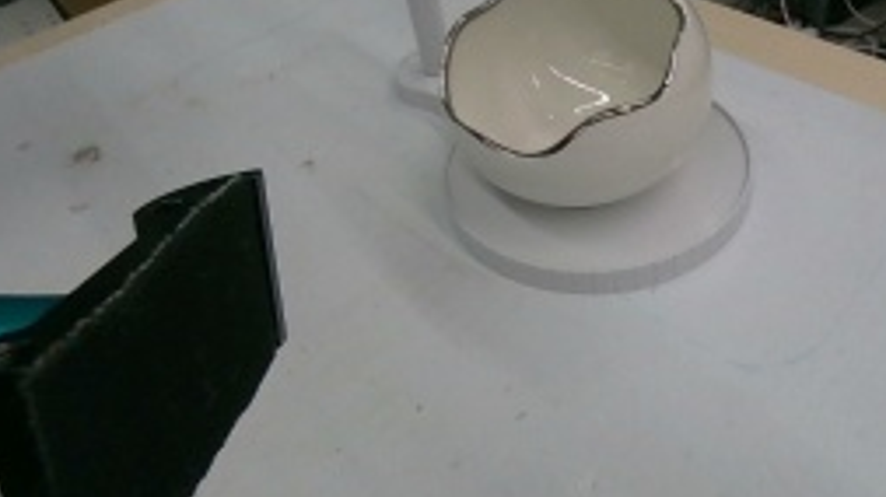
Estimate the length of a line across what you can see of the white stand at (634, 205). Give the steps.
Real span ≈ 15.0 cm
Opposite edges: (463, 238), (752, 184)
Span in pixels = sqrt((752 - 463)^2 + (238 - 184)^2) = 294 px
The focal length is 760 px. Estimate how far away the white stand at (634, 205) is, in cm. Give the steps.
Depth = focal length * real span / span in pixels = 760 * 15.0 / 294 = 38.8 cm
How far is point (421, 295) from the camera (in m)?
0.372
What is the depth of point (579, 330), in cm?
34.7
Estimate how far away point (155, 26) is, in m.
0.622
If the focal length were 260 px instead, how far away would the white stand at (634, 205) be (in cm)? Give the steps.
Depth = focal length * real span / span in pixels = 260 * 15.0 / 294 = 13.3 cm
